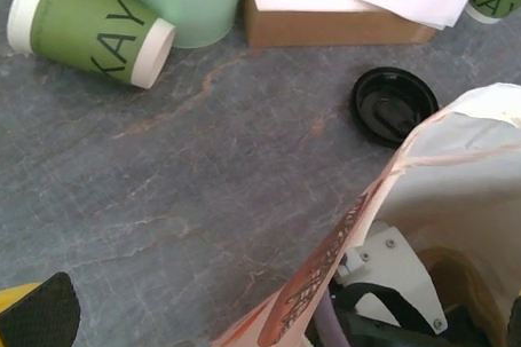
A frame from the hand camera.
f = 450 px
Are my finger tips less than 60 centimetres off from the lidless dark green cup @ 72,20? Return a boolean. true
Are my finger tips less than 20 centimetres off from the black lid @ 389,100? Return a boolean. false
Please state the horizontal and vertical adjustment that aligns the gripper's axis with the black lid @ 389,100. 10.2 centimetres right, 9.4 centimetres down
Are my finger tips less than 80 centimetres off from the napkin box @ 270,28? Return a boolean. true
